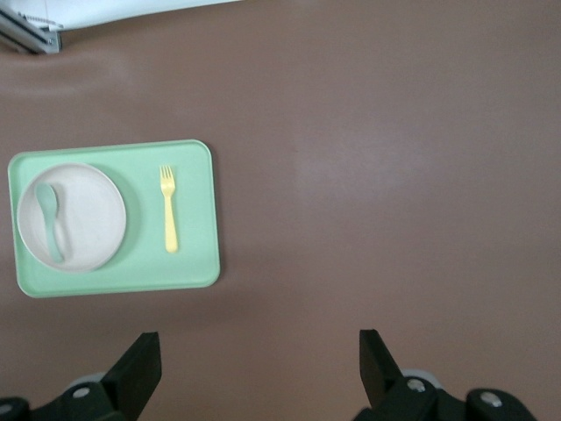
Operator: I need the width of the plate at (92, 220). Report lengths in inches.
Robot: 7 inches.
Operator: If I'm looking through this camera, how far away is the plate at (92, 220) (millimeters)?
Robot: 618 millimeters.
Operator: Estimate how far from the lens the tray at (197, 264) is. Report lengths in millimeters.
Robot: 616 millimeters.
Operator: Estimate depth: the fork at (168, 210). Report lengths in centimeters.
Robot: 62 centimeters.
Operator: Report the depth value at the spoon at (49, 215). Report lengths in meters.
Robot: 0.61 meters.
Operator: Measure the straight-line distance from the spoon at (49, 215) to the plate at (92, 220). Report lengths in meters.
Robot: 0.07 meters.
